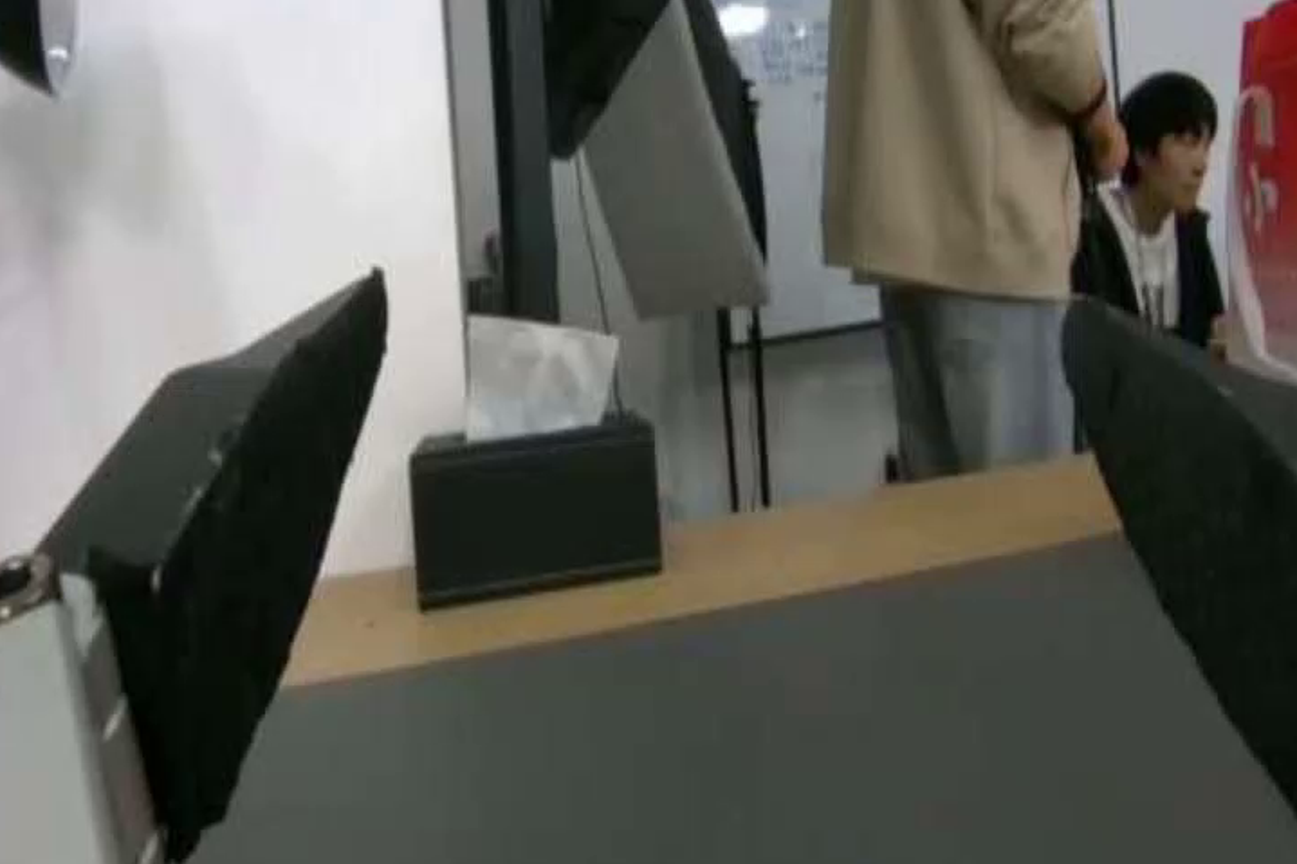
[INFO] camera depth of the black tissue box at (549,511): 70.6 cm.
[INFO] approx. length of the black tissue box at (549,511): 19.4 cm.
